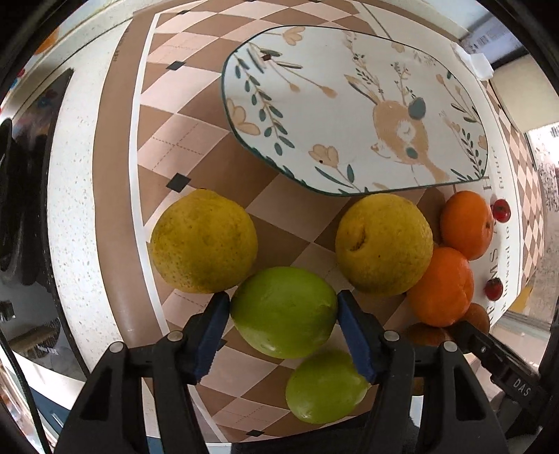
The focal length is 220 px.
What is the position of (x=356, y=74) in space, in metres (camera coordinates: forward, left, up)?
(0.141, -0.067, 0.145)

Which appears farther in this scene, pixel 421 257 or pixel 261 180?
pixel 261 180

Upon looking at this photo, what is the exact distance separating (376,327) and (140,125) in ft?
0.686

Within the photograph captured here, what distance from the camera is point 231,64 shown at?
111 millimetres

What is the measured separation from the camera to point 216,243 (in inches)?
3.58

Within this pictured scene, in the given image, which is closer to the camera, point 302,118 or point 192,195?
point 192,195

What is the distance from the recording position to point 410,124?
149 millimetres

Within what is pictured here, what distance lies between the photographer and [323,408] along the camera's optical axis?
10.2cm

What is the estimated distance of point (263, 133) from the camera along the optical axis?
126 millimetres

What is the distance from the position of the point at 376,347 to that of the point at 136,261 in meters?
0.161

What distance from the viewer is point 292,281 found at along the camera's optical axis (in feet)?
0.346

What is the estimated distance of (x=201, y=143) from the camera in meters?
0.138

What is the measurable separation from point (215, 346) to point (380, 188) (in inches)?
5.10

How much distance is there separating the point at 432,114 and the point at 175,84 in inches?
9.67

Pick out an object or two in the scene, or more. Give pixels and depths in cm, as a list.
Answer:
- green fruit (283, 316): 9.8 cm

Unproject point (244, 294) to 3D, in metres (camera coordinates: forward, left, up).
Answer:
(0.107, 0.019, -0.029)

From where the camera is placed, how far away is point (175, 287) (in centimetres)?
9.7

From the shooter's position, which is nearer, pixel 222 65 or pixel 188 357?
pixel 188 357
